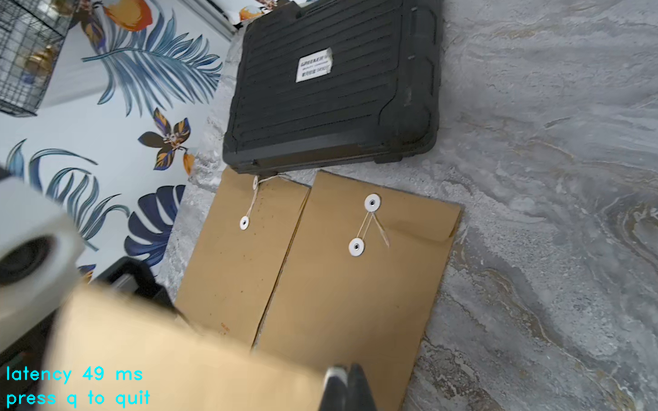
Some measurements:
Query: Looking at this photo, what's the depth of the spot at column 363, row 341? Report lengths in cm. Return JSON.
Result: {"value_cm": 39.1}
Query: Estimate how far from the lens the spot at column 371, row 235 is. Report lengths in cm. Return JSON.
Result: {"value_cm": 42.2}
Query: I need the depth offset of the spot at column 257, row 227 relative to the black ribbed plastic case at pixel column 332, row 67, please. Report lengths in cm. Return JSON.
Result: {"value_cm": 11.5}
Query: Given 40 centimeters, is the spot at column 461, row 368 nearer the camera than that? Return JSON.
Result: {"value": true}
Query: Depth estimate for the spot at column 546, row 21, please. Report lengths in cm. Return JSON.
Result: {"value_cm": 35.9}
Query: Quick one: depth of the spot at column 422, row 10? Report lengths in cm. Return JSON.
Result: {"value_cm": 37.7}
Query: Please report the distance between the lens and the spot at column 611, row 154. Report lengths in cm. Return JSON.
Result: {"value_cm": 29.0}
